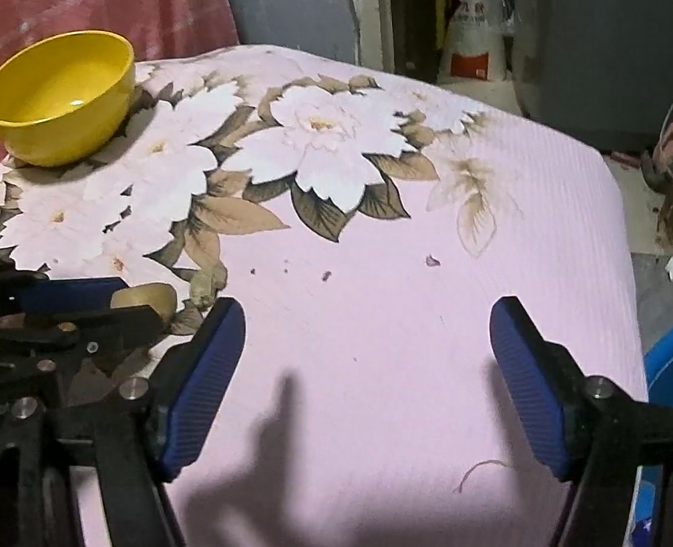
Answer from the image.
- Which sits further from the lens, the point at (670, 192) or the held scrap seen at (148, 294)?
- the point at (670, 192)
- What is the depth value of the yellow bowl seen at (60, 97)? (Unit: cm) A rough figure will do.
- approximately 29 cm
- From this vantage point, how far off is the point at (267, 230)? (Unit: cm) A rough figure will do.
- approximately 21 cm
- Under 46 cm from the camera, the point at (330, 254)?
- yep
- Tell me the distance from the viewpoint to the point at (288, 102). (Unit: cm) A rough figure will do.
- approximately 25 cm
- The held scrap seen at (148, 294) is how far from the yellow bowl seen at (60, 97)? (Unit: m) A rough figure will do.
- approximately 0.26 m
